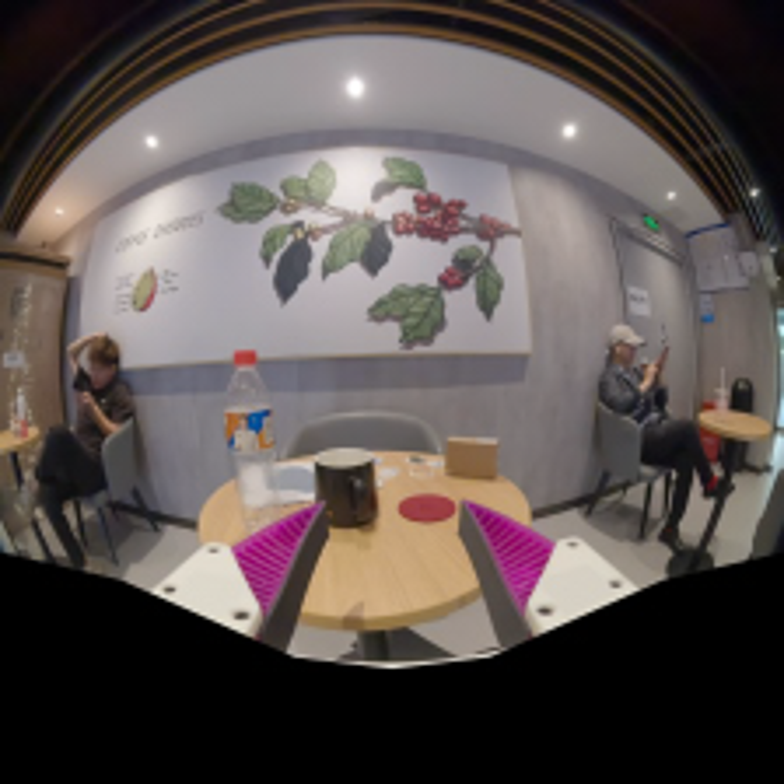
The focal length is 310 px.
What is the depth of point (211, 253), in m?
1.338
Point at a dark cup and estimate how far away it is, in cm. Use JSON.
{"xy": [348, 495], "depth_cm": 39.4}
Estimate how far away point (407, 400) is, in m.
1.556
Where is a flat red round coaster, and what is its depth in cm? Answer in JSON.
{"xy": [428, 509], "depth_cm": 45.0}
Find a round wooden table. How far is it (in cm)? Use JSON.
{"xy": [386, 579], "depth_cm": 28.4}
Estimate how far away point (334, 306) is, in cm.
144.1
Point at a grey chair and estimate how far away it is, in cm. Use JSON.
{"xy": [365, 439], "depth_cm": 137.3}
